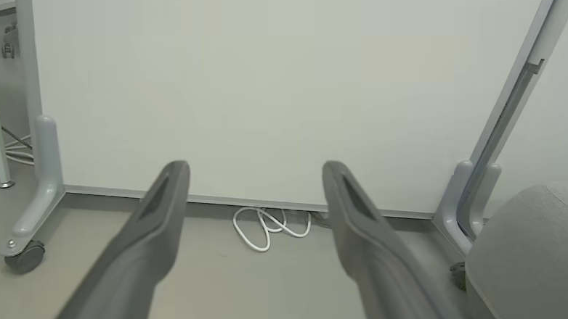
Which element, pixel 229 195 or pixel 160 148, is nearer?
pixel 160 148

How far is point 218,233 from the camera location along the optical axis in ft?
2.766

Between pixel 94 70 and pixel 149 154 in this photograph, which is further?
pixel 149 154

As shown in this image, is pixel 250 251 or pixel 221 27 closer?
pixel 221 27

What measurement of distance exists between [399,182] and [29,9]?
853 mm

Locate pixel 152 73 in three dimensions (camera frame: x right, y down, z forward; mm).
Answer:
(-258, -169, 675)

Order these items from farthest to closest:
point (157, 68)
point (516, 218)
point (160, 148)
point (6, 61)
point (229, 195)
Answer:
point (6, 61) > point (229, 195) > point (160, 148) > point (157, 68) > point (516, 218)

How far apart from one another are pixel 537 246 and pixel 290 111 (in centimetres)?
48.4

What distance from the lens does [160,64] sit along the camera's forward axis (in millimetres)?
667

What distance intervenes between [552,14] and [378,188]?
51.1cm

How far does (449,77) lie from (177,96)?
569 mm

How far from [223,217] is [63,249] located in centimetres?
35.5

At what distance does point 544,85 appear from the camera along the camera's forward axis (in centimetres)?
79.0

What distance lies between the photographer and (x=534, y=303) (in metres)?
0.540

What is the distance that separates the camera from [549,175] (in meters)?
0.920

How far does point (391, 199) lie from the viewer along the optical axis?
35.48 inches

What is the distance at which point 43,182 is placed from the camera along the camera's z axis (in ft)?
2.409

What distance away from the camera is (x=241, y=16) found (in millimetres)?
641

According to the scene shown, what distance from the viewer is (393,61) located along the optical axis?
72.2 cm

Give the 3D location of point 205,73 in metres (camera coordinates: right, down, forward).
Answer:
(-0.155, -0.171, 0.687)

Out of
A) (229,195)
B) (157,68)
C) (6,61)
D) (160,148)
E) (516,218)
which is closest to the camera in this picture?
(516,218)

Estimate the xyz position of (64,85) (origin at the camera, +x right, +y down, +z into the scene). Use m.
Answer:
(-0.431, -0.145, 0.666)

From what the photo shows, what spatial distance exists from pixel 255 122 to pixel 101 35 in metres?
0.339
